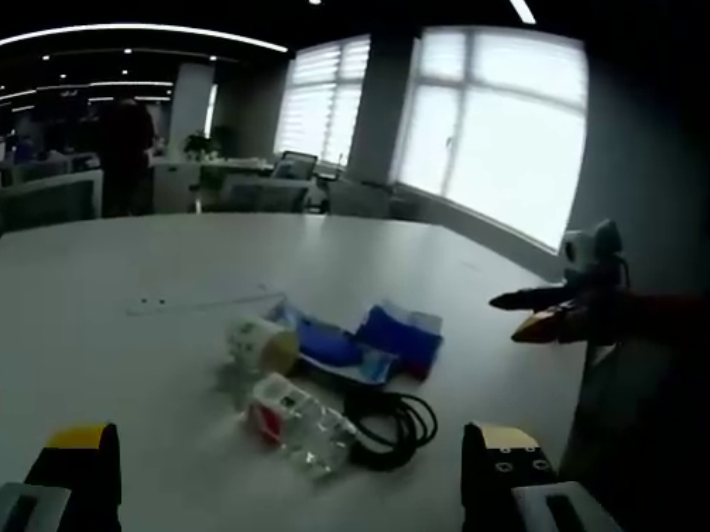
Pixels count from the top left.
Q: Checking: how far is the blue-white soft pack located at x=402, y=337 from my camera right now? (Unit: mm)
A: 461 mm.
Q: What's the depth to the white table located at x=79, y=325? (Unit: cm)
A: 30.7 cm.
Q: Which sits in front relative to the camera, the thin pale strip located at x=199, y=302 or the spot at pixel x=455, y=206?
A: The thin pale strip located at x=199, y=302.
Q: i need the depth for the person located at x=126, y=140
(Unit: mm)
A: 1733 mm.
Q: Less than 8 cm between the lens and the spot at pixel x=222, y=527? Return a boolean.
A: False
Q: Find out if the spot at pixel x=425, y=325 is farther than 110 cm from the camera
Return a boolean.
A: False
